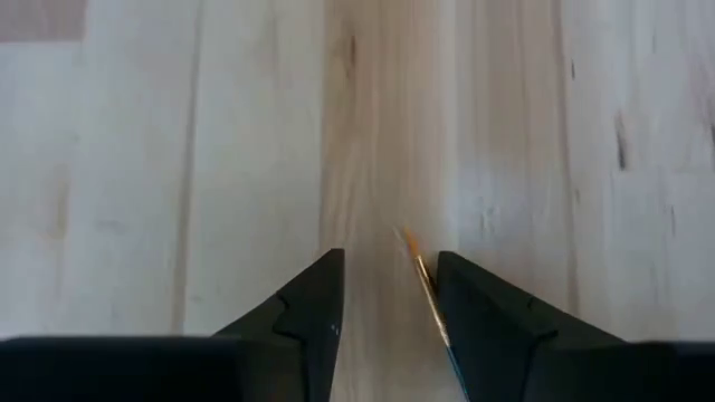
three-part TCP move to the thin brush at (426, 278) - right 11 millimetres, down 5 millimetres, forward 1 millimetre
